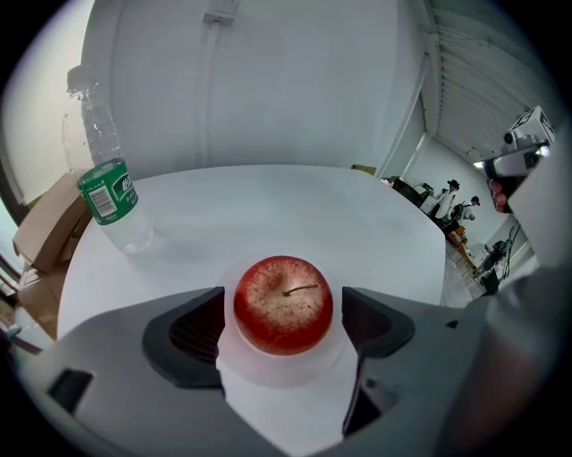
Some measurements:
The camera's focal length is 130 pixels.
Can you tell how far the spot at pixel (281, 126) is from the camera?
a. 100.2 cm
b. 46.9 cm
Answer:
b. 46.9 cm
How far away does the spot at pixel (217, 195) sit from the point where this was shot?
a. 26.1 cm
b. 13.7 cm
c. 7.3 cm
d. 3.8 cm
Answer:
a. 26.1 cm
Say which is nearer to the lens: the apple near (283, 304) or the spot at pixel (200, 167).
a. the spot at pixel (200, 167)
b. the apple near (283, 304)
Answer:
b. the apple near (283, 304)
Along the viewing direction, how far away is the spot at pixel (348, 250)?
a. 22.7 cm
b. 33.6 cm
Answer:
a. 22.7 cm
